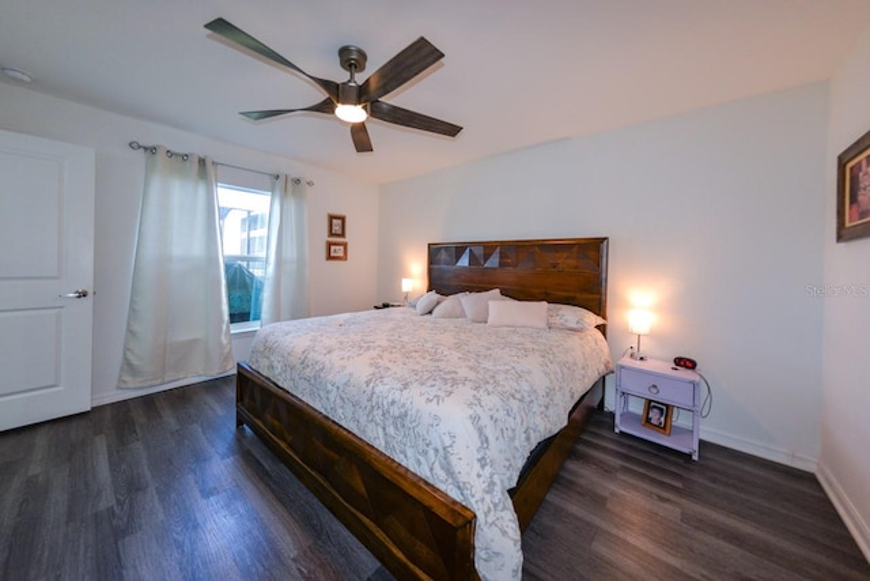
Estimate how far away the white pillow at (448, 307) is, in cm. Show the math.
Opposite edges: (431, 314), (465, 314)
Physical size ≈ 33.7 cm
Size in pixels = 465 - 431 = 34 px
Focal length ≈ 320 px
Distance from the camera = focal length * physical size / size in pixels = 320 * 33.7 / 34 = 317.2 cm
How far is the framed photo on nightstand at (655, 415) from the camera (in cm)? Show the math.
Opposite edges: (661, 402), (656, 432)
Physical size ≈ 22.6 cm
Size in pixels = sqrt((661 - 656)^2 + (432 - 402)^2) = 30 px
Distance from the camera = focal length * physical size / size in pixels = 320 * 22.6 / 30 = 241.1 cm
